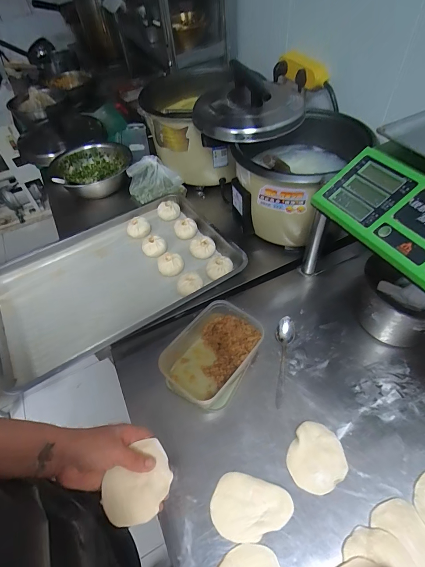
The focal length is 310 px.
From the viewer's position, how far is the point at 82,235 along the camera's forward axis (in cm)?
87.4

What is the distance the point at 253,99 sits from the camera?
0.776 metres

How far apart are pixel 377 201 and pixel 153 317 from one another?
0.484 meters

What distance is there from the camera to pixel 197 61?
3.583 feet

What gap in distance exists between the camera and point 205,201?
104.8cm

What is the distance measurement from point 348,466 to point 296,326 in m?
0.272

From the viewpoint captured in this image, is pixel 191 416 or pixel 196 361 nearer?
pixel 191 416

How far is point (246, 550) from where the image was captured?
454mm

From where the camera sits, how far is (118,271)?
33.35 inches

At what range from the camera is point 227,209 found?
1041 mm

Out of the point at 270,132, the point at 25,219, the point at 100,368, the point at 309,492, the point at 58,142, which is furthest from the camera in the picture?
the point at 25,219

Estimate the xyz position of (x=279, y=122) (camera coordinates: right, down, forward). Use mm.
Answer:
(163, -392, 752)

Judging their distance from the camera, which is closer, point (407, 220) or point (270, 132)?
point (407, 220)

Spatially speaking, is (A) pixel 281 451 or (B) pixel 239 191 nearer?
(A) pixel 281 451

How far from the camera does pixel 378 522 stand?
0.465 meters

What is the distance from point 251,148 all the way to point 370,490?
75.8 centimetres

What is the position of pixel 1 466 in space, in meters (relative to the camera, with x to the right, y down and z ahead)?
(-0.238, 0.206, 0.350)

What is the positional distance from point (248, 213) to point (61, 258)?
0.528 meters

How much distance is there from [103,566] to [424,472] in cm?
49.4

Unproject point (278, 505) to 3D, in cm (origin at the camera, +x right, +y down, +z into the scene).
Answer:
(10.2, 34.8, 48.5)

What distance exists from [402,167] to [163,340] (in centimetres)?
57.4

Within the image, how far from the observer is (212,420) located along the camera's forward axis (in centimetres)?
57.8

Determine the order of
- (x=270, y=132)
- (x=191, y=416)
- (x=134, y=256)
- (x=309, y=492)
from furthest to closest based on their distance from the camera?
(x=134, y=256) → (x=270, y=132) → (x=191, y=416) → (x=309, y=492)
